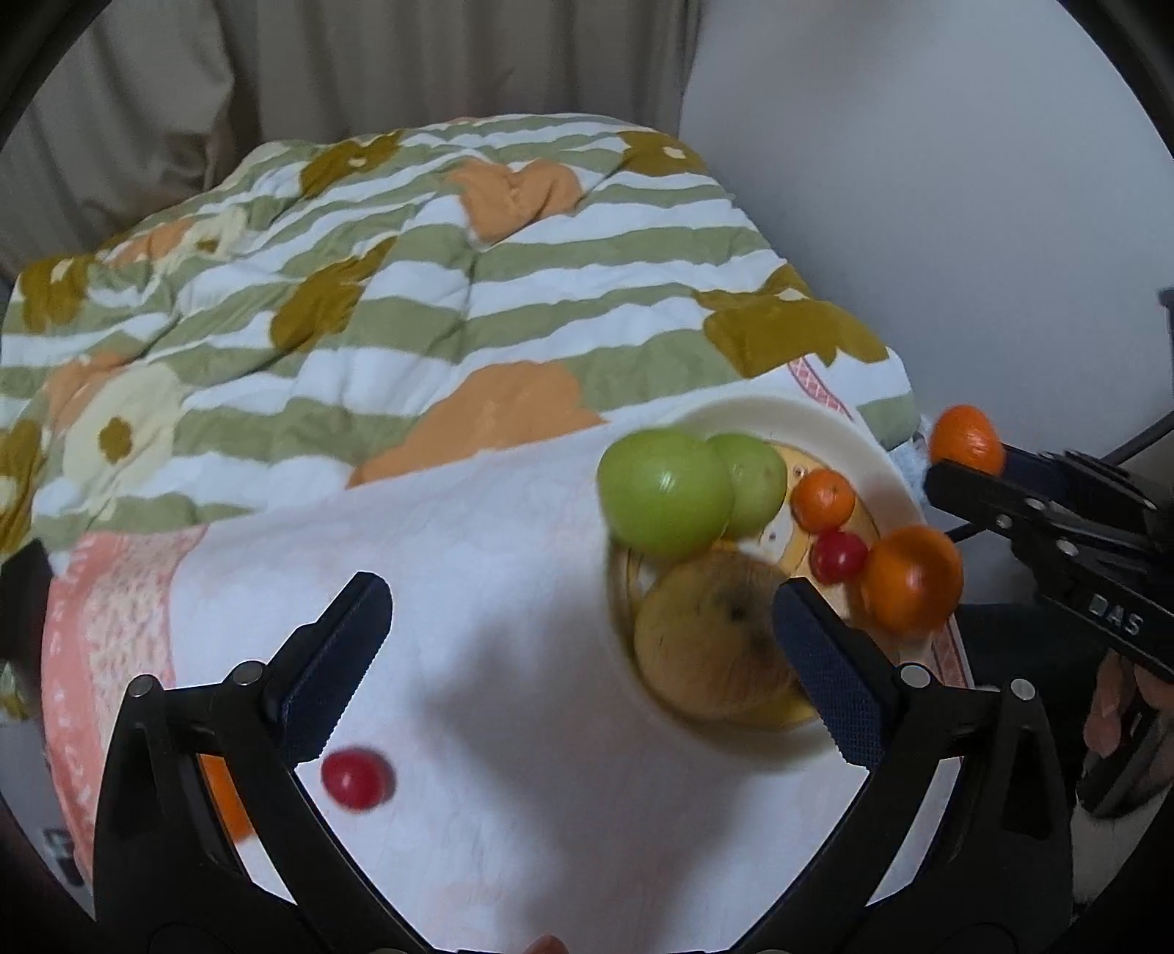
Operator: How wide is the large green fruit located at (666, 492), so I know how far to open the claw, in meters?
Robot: 0.051 meters
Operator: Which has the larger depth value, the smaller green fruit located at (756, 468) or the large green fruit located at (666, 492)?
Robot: The smaller green fruit
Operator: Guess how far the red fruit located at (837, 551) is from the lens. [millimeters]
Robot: 205 millimeters
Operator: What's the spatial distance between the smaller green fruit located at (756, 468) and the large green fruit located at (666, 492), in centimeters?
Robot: 6.0 centimeters
